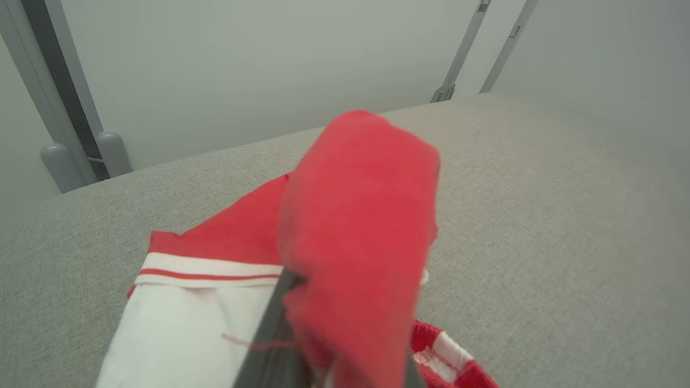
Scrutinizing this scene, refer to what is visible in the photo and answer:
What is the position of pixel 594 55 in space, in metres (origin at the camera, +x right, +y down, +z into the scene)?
(0.651, -0.361, 0.754)

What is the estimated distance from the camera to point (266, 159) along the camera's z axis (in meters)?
0.335

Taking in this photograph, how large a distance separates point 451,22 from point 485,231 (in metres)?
0.826

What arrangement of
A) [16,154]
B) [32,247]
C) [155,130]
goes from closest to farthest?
[32,247], [16,154], [155,130]

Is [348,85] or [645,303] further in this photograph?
[348,85]

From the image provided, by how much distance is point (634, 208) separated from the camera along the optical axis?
0.380 metres

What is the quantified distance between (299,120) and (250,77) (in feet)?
0.613

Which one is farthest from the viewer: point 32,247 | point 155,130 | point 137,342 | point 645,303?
point 155,130

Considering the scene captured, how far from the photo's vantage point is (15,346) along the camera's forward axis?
0.152m

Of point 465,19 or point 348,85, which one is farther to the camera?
point 465,19

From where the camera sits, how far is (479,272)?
9.67 inches

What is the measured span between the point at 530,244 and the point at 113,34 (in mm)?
613

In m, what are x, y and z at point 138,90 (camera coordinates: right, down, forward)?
(-0.356, -0.179, 0.475)

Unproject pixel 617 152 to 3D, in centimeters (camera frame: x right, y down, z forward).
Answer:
(48.7, -7.5, 51.9)

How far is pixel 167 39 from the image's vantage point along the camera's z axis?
0.456 metres

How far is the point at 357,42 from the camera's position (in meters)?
0.705

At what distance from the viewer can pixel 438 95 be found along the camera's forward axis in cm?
110.8

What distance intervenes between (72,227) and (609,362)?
434mm

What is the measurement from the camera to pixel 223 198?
0.263m

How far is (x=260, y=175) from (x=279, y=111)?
1.451ft

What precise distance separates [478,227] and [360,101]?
0.652m

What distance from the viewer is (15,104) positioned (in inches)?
14.69

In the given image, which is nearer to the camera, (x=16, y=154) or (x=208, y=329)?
(x=208, y=329)
